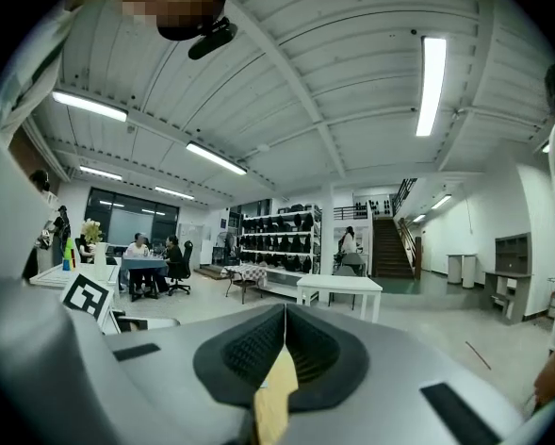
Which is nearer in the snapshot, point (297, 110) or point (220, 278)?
point (297, 110)

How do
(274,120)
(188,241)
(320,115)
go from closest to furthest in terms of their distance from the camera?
(320,115)
(274,120)
(188,241)

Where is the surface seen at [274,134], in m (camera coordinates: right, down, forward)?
(-0.058, -1.462, 2.187)

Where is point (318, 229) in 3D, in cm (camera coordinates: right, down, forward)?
(84.7, 14.4, 290.0)

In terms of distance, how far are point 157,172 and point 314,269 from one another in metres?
4.611

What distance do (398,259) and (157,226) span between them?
8.857m

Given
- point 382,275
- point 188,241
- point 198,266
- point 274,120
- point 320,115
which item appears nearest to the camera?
point 320,115

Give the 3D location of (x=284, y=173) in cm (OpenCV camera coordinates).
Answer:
(15.4, -121.0, 340.4)

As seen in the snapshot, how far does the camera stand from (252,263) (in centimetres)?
344.9

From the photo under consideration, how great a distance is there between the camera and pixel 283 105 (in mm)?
1623

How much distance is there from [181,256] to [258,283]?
1741 mm

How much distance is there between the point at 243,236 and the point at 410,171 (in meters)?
4.137

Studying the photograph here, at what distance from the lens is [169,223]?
4.991 meters

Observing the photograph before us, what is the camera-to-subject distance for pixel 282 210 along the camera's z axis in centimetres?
330.9

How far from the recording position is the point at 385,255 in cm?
409.7

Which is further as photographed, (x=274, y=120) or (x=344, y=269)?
(x=344, y=269)

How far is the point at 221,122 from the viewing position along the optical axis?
6.312ft

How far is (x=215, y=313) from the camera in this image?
1929 millimetres

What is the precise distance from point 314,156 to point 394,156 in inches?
63.18

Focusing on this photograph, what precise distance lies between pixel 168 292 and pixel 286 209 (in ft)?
10.322

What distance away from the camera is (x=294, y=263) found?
8.909 ft

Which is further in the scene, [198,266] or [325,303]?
[198,266]

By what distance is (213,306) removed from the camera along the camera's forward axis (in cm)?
216.1
